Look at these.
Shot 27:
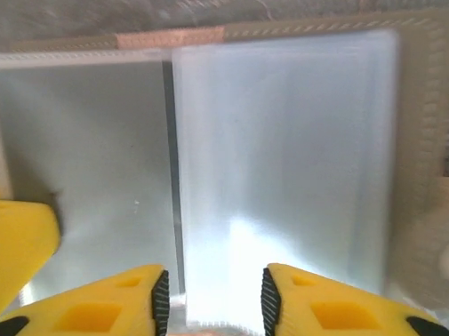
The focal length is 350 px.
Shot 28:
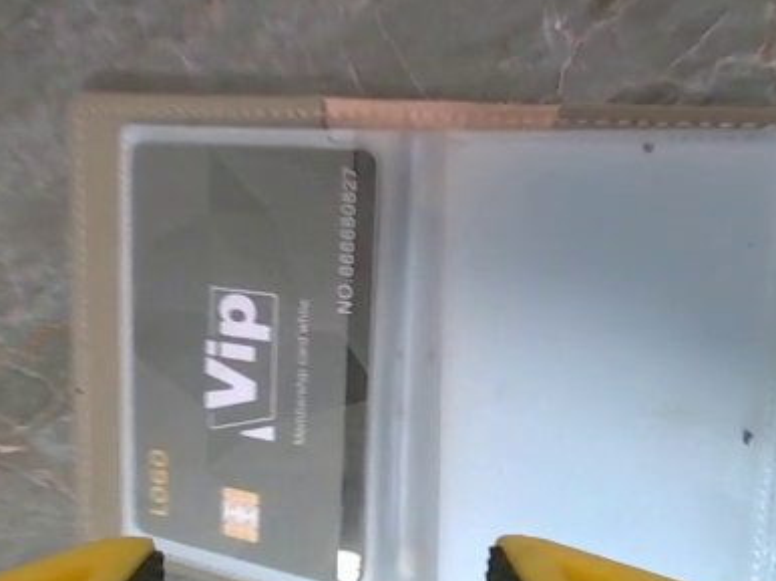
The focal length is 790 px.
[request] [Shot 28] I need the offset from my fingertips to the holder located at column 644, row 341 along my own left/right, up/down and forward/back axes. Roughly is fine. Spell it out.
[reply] Five centimetres to the right, one centimetre up and four centimetres forward
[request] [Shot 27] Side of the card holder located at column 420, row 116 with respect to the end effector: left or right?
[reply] Right
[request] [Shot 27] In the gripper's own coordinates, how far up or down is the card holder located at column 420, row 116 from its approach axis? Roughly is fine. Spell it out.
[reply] Four centimetres up
